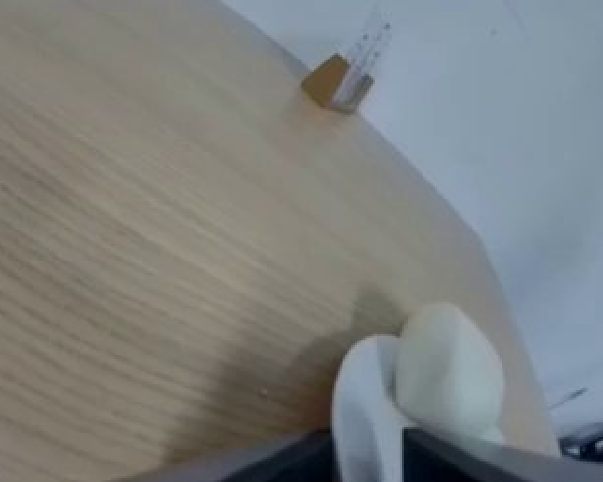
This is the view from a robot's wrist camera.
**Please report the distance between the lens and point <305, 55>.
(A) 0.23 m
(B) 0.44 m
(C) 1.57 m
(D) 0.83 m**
(B)

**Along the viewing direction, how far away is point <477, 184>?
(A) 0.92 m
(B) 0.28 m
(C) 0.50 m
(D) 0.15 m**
(C)

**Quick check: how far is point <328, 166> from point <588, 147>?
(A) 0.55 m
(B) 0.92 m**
(A)

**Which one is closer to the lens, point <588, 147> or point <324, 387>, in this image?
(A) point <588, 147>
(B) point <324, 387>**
(B)

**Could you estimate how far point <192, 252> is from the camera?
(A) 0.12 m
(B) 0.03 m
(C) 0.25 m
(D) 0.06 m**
(A)

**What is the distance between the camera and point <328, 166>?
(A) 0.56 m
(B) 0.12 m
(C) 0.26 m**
(C)

